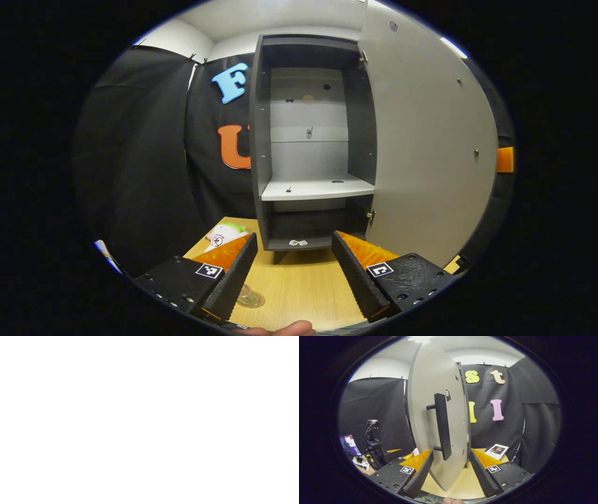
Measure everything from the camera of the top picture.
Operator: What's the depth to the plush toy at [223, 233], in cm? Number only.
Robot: 50.4
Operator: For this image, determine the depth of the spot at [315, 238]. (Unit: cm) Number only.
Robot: 44.5
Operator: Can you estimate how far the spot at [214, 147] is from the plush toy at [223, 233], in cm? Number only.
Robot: 55.8
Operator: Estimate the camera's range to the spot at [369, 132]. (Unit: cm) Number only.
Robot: 43.2
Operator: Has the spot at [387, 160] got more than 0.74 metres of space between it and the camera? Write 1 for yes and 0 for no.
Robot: 0
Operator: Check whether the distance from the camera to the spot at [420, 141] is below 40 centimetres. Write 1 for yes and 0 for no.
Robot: 1
